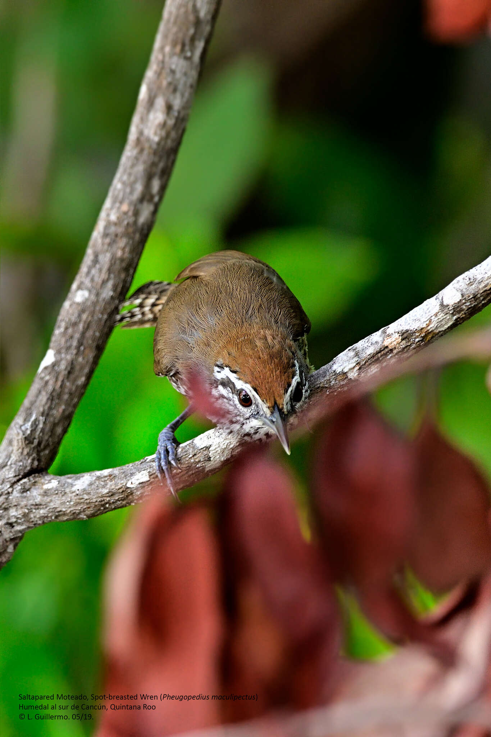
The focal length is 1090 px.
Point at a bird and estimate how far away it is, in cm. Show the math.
Position in the image: (226, 346)
Endpoints: (195, 262), (288, 452)
Size in pixels = sqrt((288 - 195)^2 + (452 - 262)^2) = 212 px
True size: about 5.5 cm
Depth = focal length * true size / size in pixels = 1090 * 5.5 / 212 = 28.3 cm
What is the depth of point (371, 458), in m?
0.17
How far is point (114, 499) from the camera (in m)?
0.25
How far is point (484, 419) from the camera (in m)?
0.38
